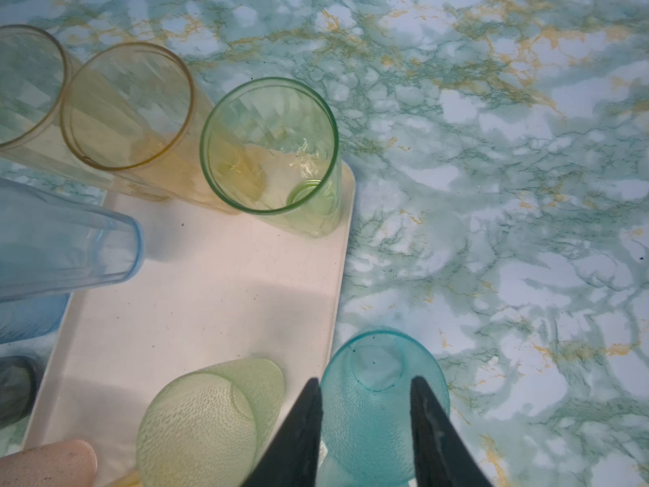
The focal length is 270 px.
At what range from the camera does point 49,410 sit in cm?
30.6

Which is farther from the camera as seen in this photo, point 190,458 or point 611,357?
point 611,357

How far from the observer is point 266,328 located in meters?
0.290

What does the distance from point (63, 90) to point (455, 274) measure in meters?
0.337

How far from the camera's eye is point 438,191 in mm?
294

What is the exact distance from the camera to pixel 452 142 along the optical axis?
30.2cm

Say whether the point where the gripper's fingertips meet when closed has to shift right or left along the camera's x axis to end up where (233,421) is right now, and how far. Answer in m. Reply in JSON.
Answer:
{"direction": "left", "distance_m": 0.070}

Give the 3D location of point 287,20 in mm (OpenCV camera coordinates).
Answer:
(-46, -269, 356)

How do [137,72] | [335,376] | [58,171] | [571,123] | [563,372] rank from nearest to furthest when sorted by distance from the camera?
[335,376], [137,72], [58,171], [563,372], [571,123]

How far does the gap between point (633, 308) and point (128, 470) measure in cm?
52.0

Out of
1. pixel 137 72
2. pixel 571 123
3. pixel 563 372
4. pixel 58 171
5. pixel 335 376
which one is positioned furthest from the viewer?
pixel 571 123

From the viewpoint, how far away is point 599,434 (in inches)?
9.19

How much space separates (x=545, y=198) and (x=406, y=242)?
6.50 inches

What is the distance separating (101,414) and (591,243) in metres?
0.530

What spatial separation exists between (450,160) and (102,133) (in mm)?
309

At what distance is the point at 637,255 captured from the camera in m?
0.255

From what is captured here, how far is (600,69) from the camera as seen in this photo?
29.8 cm

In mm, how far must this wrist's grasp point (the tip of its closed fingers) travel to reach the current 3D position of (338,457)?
94

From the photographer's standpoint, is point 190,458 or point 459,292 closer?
point 190,458

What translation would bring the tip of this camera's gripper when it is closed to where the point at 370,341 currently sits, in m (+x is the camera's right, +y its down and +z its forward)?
(0.017, 0.008, 0.074)

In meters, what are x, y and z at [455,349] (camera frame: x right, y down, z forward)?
(0.134, 0.100, 0.264)

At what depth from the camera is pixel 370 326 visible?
27.9cm

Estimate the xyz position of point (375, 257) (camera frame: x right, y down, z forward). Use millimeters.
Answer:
(57, 14, 290)

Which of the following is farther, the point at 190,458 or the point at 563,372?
the point at 563,372

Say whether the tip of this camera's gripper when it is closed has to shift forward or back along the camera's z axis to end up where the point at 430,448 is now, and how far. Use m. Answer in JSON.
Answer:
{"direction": "back", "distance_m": 0.028}

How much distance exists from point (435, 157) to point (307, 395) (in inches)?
11.41

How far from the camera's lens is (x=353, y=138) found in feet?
1.040
